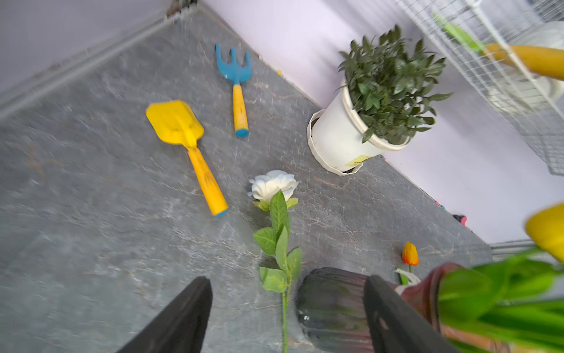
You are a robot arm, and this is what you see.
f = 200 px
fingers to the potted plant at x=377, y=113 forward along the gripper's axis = 27 centimeters
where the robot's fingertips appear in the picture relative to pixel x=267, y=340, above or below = above
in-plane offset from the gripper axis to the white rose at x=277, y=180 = left by 1 centimeter, down by 6 centimeters
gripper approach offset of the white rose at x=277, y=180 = 21 centimeters
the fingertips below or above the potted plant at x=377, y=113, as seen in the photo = below
